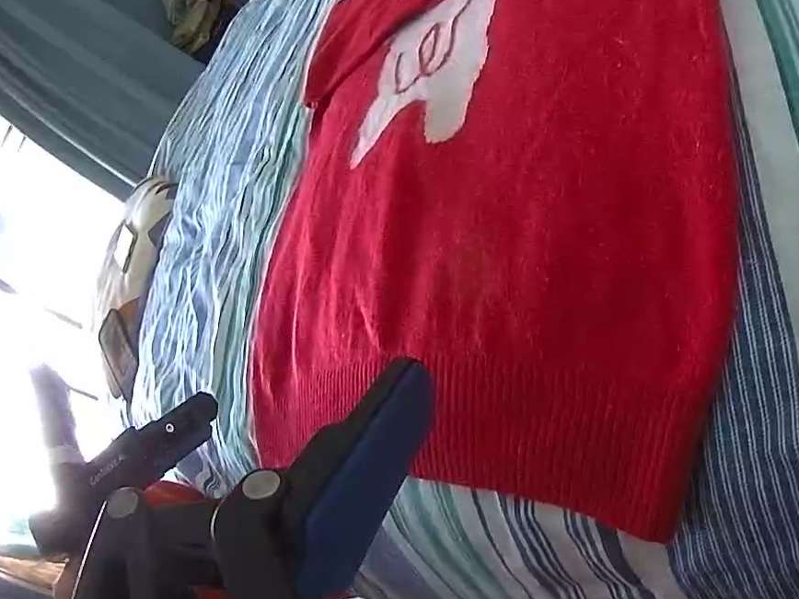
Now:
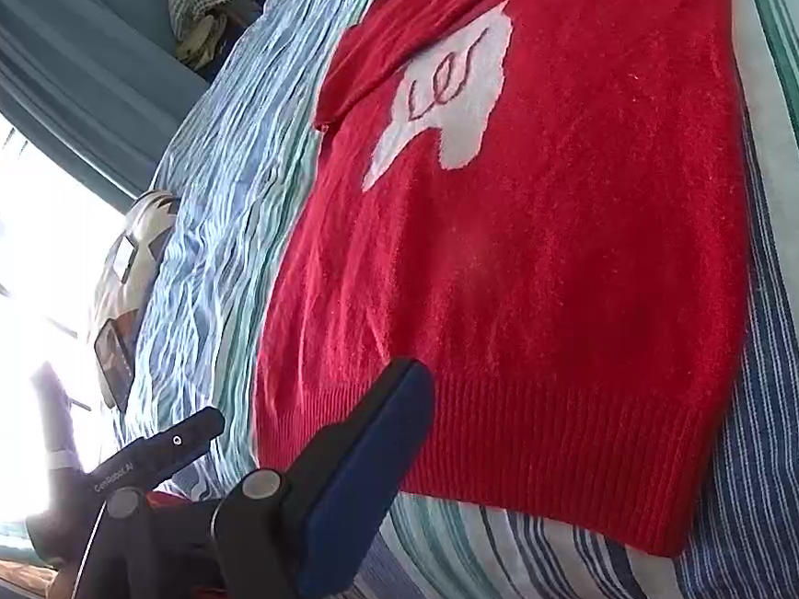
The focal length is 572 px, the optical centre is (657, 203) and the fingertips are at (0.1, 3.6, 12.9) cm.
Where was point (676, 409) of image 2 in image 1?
[664, 390]
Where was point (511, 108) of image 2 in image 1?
[495, 77]
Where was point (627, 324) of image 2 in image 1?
[613, 299]
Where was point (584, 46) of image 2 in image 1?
[570, 11]
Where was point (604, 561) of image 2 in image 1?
[596, 545]
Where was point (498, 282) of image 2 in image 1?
[483, 259]
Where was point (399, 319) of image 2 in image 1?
[386, 299]
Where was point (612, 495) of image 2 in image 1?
[602, 479]
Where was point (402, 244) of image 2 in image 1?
[389, 221]
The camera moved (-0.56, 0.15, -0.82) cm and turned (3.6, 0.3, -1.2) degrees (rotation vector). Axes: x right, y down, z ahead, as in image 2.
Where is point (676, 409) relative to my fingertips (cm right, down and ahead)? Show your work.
Match in image 1: (664, 390)
Lens distortion: too large to triangulate
Depth ≈ 16.4 cm
Right of the camera ≈ 0.6 cm
Down from the camera ≈ 6.2 cm
Offset = (right, down, depth) - fingertips = (0.6, 6.2, 16.4) - (0.1, 3.6, 12.9) = (0.5, 2.6, 3.5) cm
Between the fingers? no
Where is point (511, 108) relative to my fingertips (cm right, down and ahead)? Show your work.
Match in image 1: (495, 77)
Lens distortion: too large to triangulate
Depth ≈ 26.7 cm
Right of the camera ≈ -7.1 cm
Down from the camera ≈ -4.6 cm
Offset = (right, down, depth) - fingertips = (-7.1, -4.6, 26.7) - (0.1, 3.6, 12.9) = (-7.2, -8.2, 13.8) cm
Between the fingers? no
